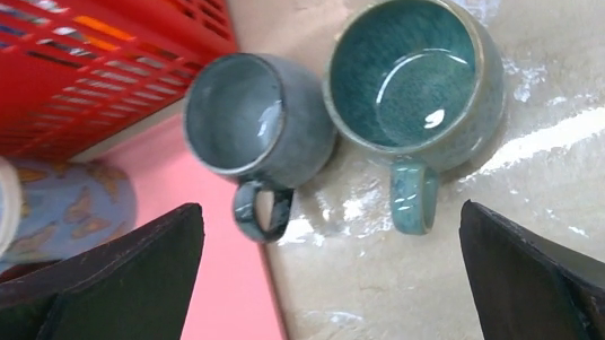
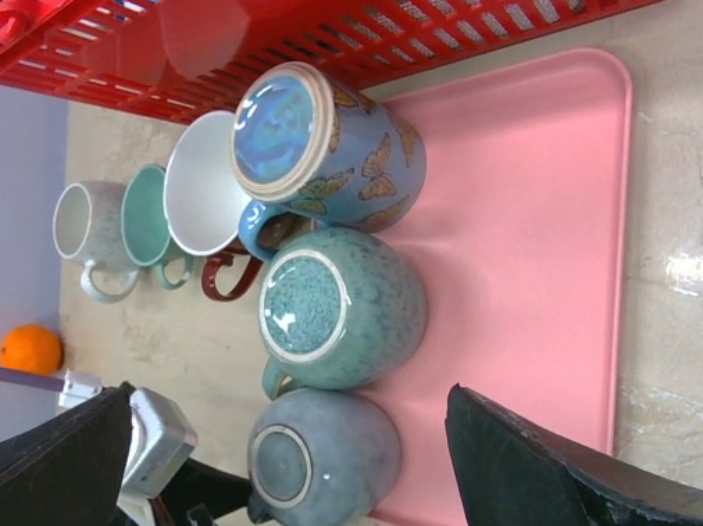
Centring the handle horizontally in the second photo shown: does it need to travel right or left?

Right

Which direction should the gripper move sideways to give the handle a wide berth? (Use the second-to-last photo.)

Left

